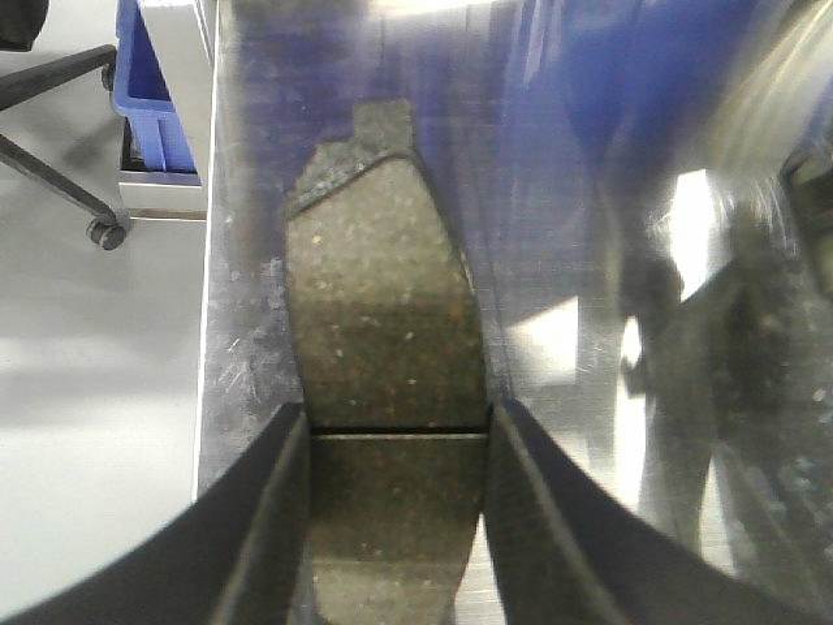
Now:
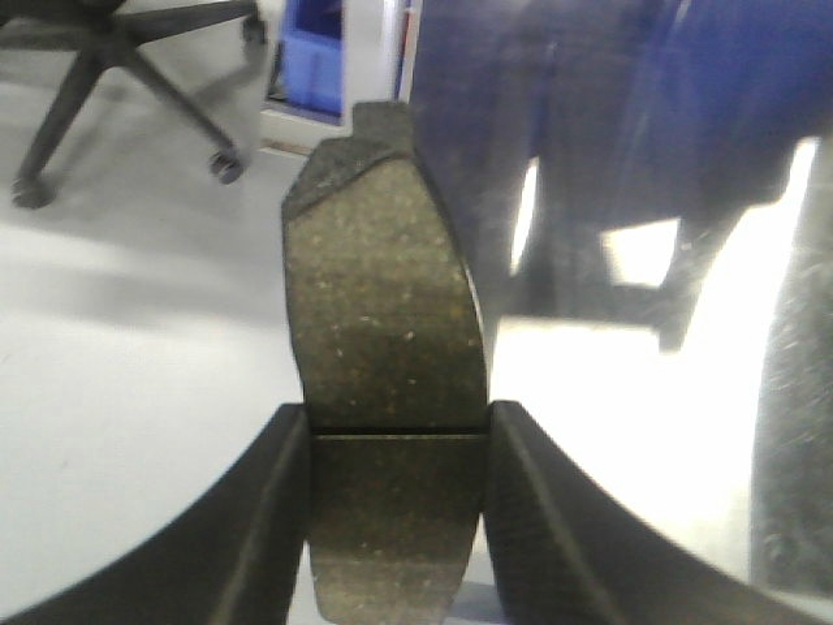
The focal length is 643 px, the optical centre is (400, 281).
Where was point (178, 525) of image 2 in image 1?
on the gripper
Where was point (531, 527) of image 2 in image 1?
on the gripper
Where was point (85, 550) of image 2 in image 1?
out of view
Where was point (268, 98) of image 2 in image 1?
[125, 166]
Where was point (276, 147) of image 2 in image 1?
[146, 215]
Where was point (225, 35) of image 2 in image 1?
[88, 87]
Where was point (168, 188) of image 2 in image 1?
[47, 265]
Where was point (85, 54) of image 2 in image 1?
out of view
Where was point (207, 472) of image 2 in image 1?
hidden
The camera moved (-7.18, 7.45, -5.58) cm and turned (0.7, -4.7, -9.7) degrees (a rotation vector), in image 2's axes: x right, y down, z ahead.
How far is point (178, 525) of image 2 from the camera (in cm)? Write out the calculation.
Match in image 1: it moves with the camera, so can't triangulate
Depth ≈ 8.0 cm
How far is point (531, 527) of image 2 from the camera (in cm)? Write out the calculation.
Match in image 1: it moves with the camera, so can't triangulate
Depth ≈ 9.0 cm
